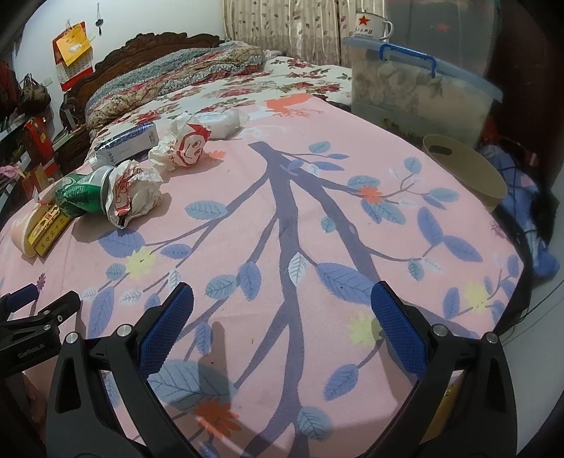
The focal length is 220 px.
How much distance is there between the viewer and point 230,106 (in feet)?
2.171

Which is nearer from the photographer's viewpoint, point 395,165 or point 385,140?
point 395,165

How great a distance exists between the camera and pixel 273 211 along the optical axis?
19.6cm

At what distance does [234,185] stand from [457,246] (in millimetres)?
239

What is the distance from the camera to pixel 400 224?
0.183 metres

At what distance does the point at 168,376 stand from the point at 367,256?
0.170m

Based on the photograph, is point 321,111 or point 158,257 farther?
point 321,111

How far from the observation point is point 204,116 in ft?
1.021

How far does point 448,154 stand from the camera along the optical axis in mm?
384

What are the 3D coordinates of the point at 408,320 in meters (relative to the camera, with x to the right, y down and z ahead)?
(0.052, 0.039, 0.073)

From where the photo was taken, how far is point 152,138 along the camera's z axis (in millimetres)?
299

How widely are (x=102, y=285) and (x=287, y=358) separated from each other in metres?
0.169

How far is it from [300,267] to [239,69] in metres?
1.509

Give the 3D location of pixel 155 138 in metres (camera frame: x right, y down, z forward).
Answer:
(-0.215, -0.150, 0.305)

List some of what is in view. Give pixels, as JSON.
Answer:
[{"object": "tan plastic basket", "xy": [465, 168]}]

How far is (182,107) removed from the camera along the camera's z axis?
74.6 cm

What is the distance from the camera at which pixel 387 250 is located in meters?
0.165

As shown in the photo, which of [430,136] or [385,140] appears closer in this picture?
[385,140]
